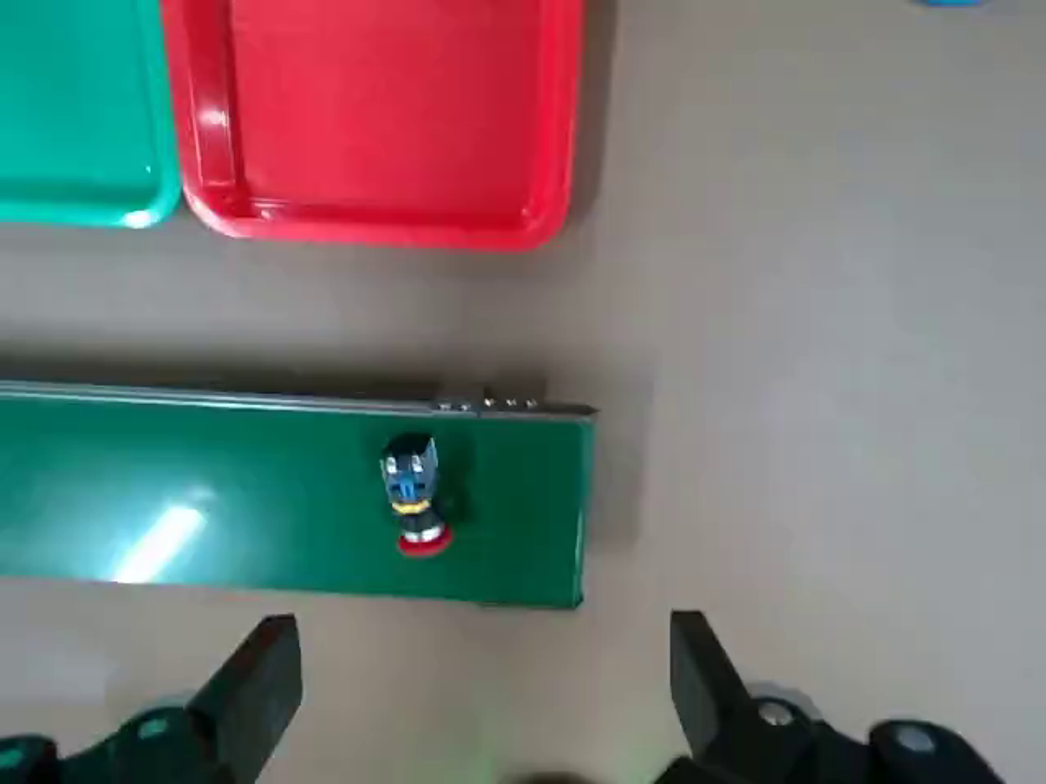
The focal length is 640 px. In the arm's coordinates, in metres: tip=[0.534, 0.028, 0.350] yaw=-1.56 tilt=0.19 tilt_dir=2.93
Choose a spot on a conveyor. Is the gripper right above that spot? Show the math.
Conveyor: pixel (295, 549)
Going straight down, the gripper lands at: (534, 333)
Offset right in the image: about -0.180 m
Offset up in the image: about -0.155 m
Image right, in the arm's axes = (cos(yaw), sin(yaw)) = (cos(-1.56), sin(-1.56)) = (0.011, -1.000)
Image up, in the arm's axes = (-sin(yaw), cos(yaw)) = (1.000, 0.011)
Move = offset right * image right + offset up * image up = -0.180 * (0.011, -1.000) + (-0.155) * (1.000, 0.011) = (-0.157, 0.178) m
New position = tip + move = (0.534, 0.028) + (-0.157, 0.178) = (0.377, 0.206) m
Distance to move = sqrt((-0.157)^2 + 0.178^2) = 0.237 m
Lined up (within 0.02 m)? 0.237 >= 0.02, so no
